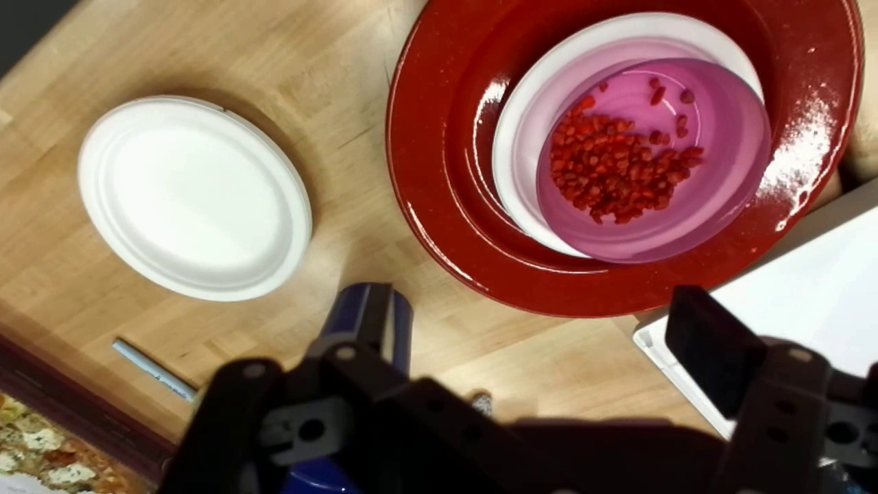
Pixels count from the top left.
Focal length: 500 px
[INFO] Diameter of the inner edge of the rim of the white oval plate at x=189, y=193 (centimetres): 13.7
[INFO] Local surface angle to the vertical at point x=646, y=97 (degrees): 87
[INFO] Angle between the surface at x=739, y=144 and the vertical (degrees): 18
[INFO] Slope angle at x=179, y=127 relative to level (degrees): 20
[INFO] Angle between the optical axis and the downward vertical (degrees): 34
